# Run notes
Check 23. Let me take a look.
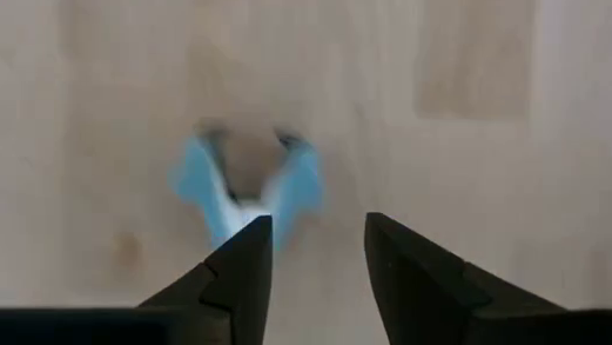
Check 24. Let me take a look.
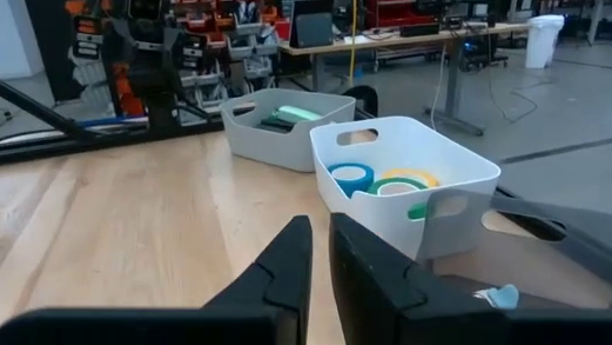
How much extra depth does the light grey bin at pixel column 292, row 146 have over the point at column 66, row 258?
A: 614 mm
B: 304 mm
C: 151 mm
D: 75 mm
C
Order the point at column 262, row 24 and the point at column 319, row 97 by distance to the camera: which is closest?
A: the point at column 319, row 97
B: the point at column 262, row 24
A
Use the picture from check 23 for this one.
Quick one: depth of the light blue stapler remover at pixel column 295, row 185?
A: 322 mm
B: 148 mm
B
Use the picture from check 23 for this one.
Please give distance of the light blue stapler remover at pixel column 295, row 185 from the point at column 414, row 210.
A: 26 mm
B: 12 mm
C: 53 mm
C
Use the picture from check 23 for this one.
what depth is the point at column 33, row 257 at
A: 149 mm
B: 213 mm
A
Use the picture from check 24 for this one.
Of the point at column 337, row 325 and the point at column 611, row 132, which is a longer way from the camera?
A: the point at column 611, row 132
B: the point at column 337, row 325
A
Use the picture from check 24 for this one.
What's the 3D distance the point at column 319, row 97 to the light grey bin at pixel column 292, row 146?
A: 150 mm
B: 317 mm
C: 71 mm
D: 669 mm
A
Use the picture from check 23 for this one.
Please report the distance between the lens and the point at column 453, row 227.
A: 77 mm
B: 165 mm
B
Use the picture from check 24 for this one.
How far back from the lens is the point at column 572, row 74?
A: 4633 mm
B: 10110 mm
A
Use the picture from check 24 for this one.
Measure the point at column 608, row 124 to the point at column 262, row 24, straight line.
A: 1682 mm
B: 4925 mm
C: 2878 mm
C
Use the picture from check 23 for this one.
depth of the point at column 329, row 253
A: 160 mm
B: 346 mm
A
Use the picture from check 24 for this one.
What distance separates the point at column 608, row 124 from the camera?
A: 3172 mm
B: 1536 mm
A
